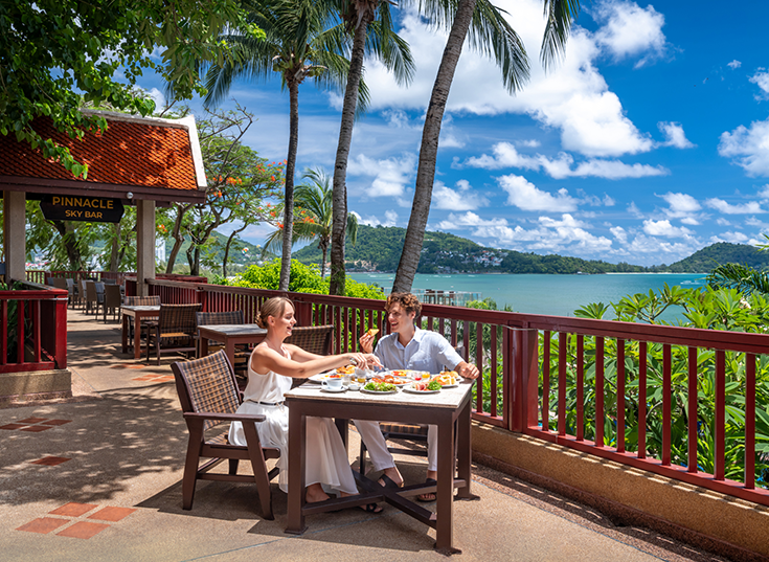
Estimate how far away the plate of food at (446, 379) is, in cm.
336.1
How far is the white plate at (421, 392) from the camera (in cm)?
310.4
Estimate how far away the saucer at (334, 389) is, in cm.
313.3
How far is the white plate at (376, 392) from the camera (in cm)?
308.6
